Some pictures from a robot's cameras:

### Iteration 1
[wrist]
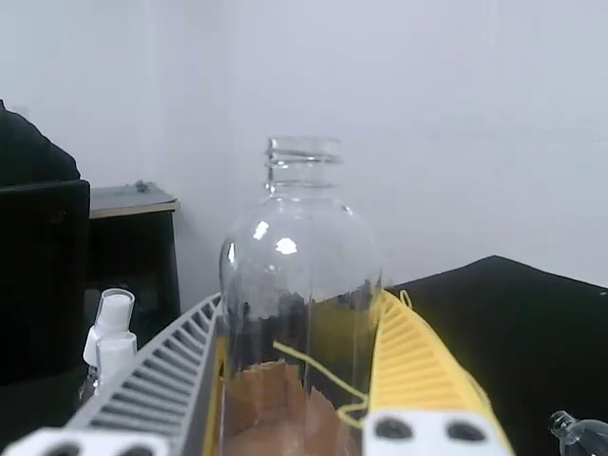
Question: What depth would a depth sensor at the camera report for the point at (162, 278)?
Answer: ~1.669 m


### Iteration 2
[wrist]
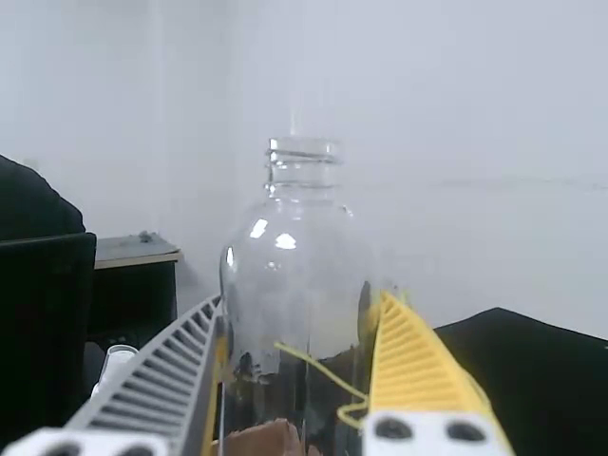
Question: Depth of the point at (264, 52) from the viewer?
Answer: ~1.210 m

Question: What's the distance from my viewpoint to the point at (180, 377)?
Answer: ~0.094 m


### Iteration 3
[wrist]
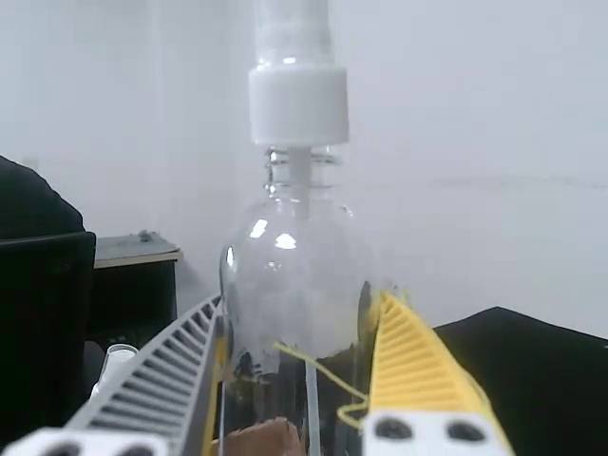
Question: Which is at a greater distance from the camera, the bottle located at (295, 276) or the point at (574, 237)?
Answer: the point at (574, 237)

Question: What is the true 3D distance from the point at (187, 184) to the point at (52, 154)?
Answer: ~0.544 m

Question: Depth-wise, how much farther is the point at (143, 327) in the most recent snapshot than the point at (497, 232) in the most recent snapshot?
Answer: ~0.949 m


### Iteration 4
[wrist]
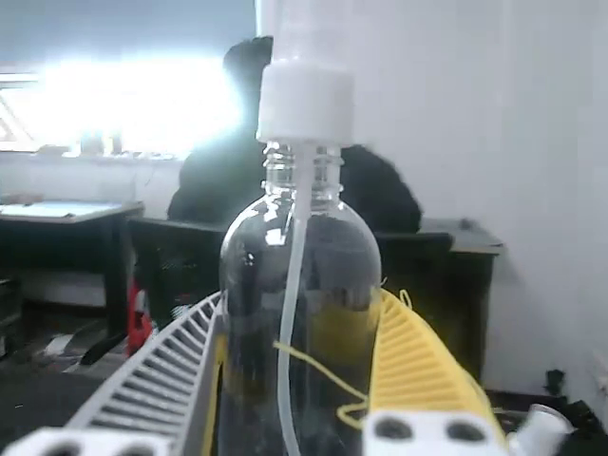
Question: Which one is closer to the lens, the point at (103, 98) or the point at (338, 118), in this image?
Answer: the point at (338, 118)

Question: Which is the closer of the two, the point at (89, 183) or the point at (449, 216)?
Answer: the point at (449, 216)

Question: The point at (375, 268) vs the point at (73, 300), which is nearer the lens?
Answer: the point at (375, 268)

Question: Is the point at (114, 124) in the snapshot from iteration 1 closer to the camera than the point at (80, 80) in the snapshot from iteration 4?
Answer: yes

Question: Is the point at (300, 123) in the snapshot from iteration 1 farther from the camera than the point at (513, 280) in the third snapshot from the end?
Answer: yes

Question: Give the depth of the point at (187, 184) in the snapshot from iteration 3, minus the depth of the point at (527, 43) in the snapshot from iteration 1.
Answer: 1.010 m

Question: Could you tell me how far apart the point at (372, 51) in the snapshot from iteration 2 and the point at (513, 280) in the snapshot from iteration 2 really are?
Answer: ~0.519 m

